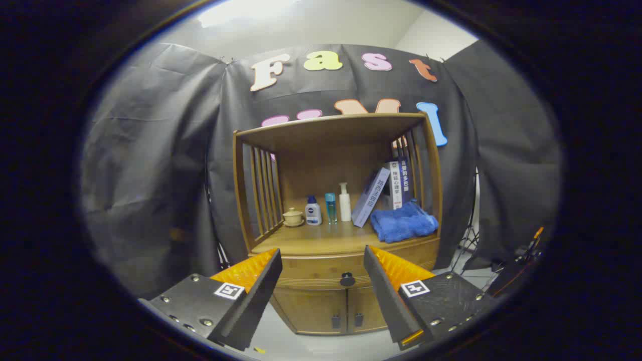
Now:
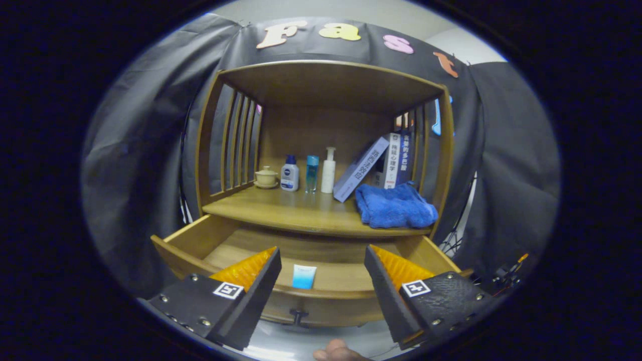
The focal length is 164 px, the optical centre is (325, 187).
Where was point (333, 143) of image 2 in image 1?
[344, 177]
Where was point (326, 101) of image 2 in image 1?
[330, 151]
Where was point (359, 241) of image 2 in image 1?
hidden
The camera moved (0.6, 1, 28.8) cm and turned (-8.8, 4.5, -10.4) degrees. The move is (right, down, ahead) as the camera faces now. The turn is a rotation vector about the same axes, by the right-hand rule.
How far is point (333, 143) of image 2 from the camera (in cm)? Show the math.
In image 1: (344, 177)
Lens distortion: too large to triangulate
Depth by eye: about 59.7 cm
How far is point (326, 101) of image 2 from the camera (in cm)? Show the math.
In image 1: (330, 151)
Lens distortion: too large to triangulate
Depth by eye: about 48.4 cm
